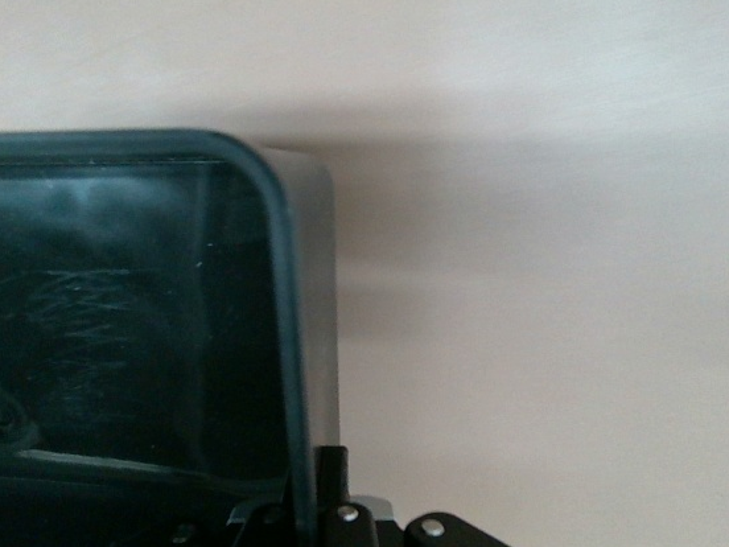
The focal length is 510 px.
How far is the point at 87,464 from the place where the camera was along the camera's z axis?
0.24m

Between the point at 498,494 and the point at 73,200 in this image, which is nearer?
the point at 73,200

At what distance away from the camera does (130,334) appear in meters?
0.22

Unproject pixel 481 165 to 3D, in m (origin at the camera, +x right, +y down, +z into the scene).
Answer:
(0.059, -0.054, 0.262)

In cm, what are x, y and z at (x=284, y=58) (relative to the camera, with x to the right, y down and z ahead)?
(-4.1, -10.9, 26.2)

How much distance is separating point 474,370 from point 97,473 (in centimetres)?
20.5

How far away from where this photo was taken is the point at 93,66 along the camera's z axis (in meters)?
0.28

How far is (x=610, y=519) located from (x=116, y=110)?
0.38 m

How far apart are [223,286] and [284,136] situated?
0.10 meters

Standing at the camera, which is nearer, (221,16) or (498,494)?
(221,16)

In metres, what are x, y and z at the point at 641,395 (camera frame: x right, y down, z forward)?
(0.154, 0.068, 0.284)

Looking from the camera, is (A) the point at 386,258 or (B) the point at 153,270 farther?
(A) the point at 386,258

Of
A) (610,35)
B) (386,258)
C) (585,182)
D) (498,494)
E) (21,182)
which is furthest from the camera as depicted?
(498,494)

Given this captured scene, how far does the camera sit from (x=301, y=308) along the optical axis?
4.04 inches

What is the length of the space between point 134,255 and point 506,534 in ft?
0.93

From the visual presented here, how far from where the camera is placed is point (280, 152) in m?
0.21

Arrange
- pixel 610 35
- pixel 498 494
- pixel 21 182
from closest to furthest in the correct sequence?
pixel 21 182 < pixel 610 35 < pixel 498 494

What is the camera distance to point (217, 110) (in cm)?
27.5

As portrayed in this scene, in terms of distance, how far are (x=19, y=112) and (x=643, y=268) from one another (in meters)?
0.36

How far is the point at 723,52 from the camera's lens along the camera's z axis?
0.23 metres

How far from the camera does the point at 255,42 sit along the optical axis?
0.26 m

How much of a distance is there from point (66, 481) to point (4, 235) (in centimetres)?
12.0

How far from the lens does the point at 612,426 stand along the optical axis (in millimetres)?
292
